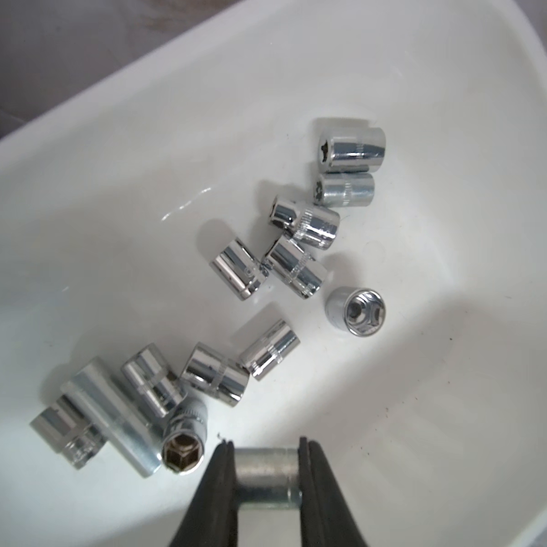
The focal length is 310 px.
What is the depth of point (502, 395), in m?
0.127
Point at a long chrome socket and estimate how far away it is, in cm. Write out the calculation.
Position in the image: (92, 392)
Edges: (77, 373), (160, 464)
Size in pixels = sqrt((160 - 77)^2 + (464 - 373)^2) = 123 px
Real size: about 4.7 cm
Distance = focal length * real size / size in pixels = 310 * 4.7 / 123 = 11.8 cm
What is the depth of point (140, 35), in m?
0.126
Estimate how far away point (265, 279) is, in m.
0.131
